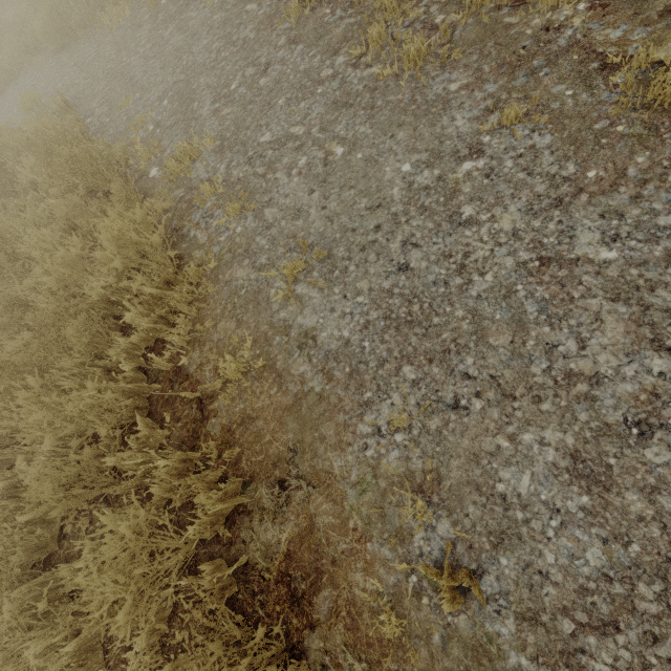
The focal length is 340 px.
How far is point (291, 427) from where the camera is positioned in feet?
7.65

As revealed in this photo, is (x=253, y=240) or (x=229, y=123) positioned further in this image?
(x=229, y=123)

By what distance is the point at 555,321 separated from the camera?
6.15ft

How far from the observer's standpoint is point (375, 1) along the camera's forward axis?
3.61 meters

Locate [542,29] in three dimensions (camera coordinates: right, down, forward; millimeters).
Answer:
(1590, -2347, 2576)

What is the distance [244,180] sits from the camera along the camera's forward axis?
351 centimetres

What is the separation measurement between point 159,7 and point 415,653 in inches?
396

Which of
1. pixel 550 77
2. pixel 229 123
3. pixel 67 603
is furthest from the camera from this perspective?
pixel 229 123

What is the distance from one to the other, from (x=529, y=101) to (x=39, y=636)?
5116 millimetres

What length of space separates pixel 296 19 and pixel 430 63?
7.77 feet

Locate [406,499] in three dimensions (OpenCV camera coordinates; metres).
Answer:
(0.40, 0.92, 1.89)

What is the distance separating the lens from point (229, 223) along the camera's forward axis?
3.38 m

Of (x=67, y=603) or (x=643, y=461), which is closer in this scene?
(x=643, y=461)

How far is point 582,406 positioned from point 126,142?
254 inches

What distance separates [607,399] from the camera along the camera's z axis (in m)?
1.66

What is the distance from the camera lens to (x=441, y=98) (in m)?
2.77

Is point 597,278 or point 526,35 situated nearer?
point 597,278

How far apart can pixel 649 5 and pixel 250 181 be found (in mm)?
3305

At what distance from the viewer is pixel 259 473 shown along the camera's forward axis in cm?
232

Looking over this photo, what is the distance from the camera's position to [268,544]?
2125 millimetres

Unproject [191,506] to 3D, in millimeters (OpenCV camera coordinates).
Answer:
(-1055, 1254, 2455)

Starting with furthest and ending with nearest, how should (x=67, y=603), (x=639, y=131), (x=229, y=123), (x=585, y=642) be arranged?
(x=229, y=123) > (x=67, y=603) > (x=639, y=131) > (x=585, y=642)

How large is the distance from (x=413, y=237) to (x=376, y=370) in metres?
1.01
